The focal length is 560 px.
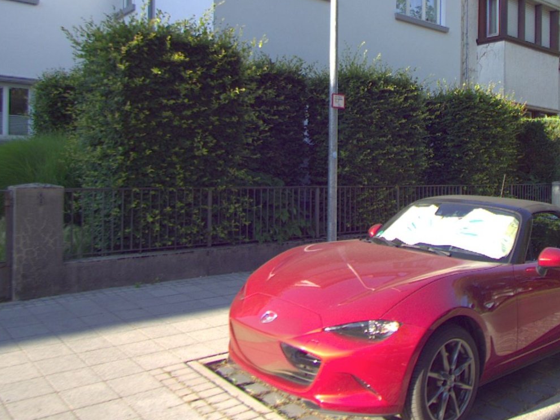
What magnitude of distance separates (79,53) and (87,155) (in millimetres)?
1203

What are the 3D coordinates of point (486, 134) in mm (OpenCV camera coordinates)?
(4149, -1460, 10980)

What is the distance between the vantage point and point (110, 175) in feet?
22.1

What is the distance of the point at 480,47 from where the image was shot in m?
15.3

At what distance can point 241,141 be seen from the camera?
753 cm

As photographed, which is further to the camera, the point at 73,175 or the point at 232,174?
the point at 73,175

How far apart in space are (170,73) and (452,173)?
6.35 m

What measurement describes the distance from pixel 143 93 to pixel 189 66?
70 cm

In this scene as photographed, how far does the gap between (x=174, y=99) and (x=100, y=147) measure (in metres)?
1.04

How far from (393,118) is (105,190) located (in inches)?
188

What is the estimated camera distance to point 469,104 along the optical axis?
10.8 meters

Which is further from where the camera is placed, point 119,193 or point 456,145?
point 456,145

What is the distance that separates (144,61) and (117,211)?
170 centimetres

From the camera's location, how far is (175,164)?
6.89 m

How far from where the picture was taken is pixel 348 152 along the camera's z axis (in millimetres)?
8704

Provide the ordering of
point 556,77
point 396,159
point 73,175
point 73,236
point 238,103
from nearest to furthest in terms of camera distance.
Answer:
point 73,236 → point 73,175 → point 238,103 → point 396,159 → point 556,77

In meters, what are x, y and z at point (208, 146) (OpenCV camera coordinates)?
(-0.91, -0.78, 7.11)

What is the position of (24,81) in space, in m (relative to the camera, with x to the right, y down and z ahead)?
(-5.77, -2.82, 12.82)

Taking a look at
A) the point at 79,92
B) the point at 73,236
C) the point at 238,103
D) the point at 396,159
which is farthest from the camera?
the point at 396,159

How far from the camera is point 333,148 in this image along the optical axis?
357 inches

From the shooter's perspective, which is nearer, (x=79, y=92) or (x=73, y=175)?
(x=79, y=92)

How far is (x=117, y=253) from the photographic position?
650cm

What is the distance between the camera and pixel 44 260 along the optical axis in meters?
5.96
